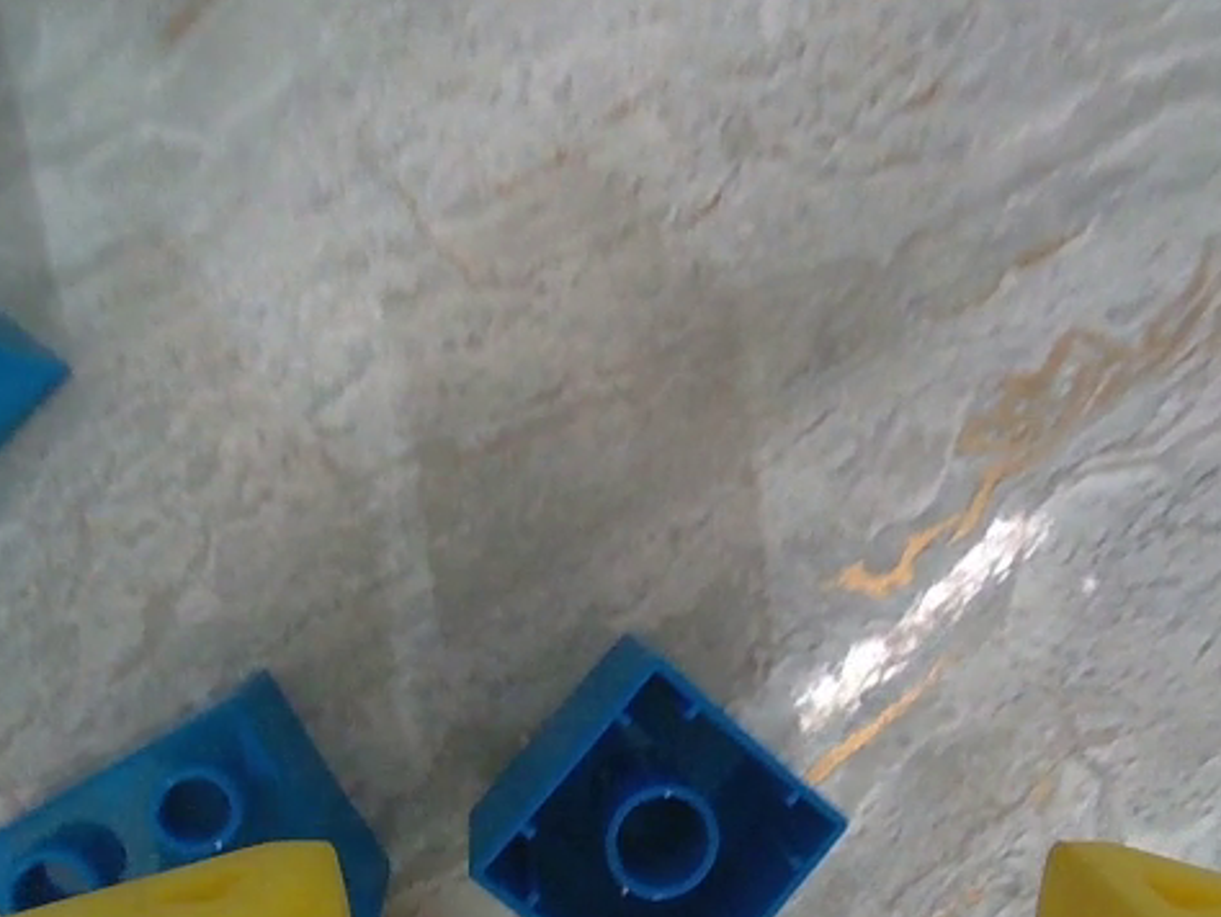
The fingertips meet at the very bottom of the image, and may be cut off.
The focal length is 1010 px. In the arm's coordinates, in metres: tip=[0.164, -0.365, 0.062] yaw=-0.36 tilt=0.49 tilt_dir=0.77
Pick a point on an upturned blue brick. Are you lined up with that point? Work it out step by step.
Upturned blue brick: pixel (658, 835)
Spot straight below the gripper: (647, 828)
Gap right in the image ≈ 0.003 m
Gap up in the image ≈ -0.004 m
Image right, in the arm's axes = (cos(yaw), sin(yaw)) = (cos(-0.36), sin(-0.36)) = (0.936, -0.352)
Image up, in the arm's axes = (-sin(yaw), cos(yaw)) = (0.352, 0.936)
Move = gap right × image right + gap up × image up = 0.003 × (0.936, -0.352) + (-0.004) × (0.352, 0.936) = (0.001, -0.005) m
Goal = tip + move = (0.164, -0.365) + (0.001, -0.005) = (0.165, -0.370) m
Distance to move = √(0.001² + (-0.005)²) = 0.005 m
Lined up (within 0.02 m)? 0.005 < 0.02, so yes
